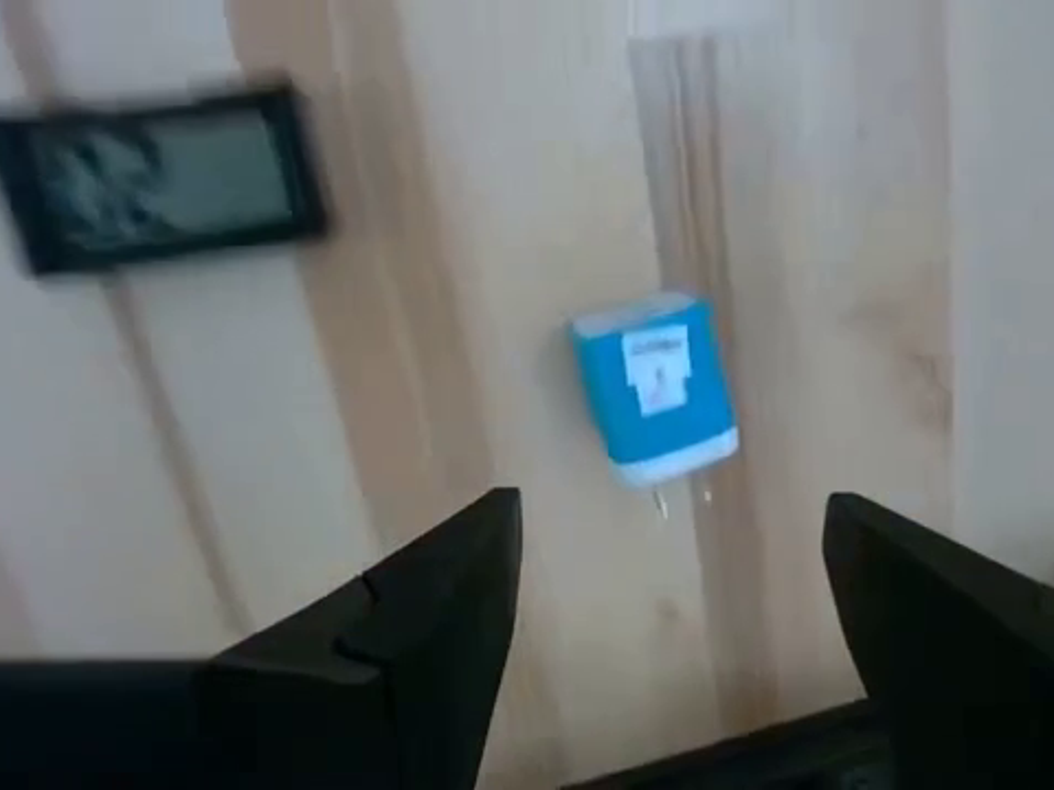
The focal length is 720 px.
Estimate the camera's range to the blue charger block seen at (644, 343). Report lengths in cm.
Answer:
16.5 cm
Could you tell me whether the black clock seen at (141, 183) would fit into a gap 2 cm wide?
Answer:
Nope
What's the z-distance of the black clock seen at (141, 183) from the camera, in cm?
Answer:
15.2 cm
